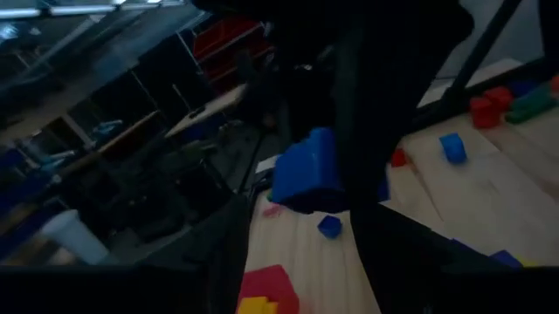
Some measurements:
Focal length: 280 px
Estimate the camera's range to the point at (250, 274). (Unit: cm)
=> Maybe 44.7 centimetres.
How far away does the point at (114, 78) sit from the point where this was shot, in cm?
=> It's 417.2 centimetres away.
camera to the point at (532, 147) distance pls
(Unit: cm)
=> About 45.9 centimetres.
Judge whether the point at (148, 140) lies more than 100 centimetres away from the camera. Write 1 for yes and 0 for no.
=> 1
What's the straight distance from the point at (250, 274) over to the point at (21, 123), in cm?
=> Just about 558.6 centimetres.
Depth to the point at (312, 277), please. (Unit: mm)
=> Depth: 469 millimetres.
